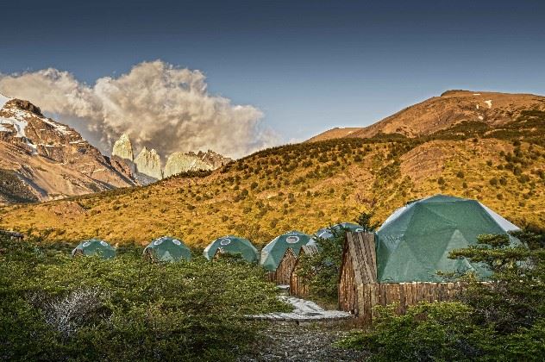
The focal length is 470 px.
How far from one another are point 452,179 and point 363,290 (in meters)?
37.9

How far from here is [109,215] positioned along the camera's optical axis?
200 ft

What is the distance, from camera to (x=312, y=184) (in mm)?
59000

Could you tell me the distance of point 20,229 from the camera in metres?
61.3

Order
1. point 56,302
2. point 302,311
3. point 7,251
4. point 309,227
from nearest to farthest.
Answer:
point 56,302 → point 7,251 → point 302,311 → point 309,227

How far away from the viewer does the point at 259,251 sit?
1549 inches

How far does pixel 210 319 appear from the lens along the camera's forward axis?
980cm

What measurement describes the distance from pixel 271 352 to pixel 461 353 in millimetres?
4450

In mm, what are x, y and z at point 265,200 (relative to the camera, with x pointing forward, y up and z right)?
(58344, -2425, -916)

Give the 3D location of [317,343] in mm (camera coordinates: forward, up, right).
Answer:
(11844, -4125, 1149)

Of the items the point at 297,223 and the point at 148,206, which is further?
the point at 148,206

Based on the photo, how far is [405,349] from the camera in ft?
24.9

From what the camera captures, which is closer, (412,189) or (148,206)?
(412,189)

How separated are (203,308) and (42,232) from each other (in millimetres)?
55888

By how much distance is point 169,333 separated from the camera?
29.2 ft

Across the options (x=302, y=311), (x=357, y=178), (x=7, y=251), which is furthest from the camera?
(x=357, y=178)

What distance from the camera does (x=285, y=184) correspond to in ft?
200

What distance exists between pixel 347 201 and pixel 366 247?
38.6 metres

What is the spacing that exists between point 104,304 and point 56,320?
34.5 inches

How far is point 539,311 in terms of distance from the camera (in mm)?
7809

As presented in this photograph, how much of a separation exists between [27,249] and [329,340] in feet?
30.0

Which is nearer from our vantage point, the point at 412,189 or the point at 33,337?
the point at 33,337

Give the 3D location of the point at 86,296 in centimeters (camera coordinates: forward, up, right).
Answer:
(944, -235, -376)
